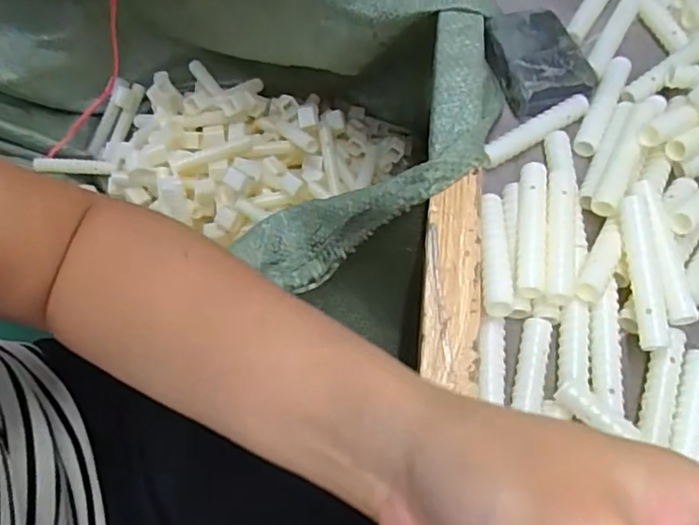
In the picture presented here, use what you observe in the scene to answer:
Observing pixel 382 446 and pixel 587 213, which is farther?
pixel 587 213

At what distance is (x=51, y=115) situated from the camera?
66.5 cm

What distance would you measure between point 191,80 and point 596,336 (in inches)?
20.77

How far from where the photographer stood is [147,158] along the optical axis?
0.555 m

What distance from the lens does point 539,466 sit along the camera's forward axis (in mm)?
146

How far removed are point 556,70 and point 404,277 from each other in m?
0.161

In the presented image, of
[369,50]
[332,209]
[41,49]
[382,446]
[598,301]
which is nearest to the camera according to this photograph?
[382,446]

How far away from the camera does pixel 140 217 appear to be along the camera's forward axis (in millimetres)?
285

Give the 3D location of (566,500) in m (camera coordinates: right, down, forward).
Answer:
(0.052, 0.057, 0.138)

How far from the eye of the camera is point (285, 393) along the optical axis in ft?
0.668

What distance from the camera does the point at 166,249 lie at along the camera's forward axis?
0.856 feet

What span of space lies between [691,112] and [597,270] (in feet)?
0.396

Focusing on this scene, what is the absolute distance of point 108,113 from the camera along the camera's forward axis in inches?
25.55

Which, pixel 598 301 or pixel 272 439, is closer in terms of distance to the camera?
pixel 272 439

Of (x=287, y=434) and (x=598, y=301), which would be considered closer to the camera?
(x=287, y=434)

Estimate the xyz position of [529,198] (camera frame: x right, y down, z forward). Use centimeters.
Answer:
(9.9, -3.5, 31.3)

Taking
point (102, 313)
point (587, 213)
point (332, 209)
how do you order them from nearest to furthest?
point (102, 313)
point (587, 213)
point (332, 209)

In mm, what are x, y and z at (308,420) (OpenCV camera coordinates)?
(-14, 55, 198)

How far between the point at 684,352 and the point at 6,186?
332 millimetres

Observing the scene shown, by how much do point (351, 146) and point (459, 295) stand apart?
0.380 metres

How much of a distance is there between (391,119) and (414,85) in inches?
2.12

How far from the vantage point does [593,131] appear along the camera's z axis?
35.1 cm

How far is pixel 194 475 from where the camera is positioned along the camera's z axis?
1.337ft
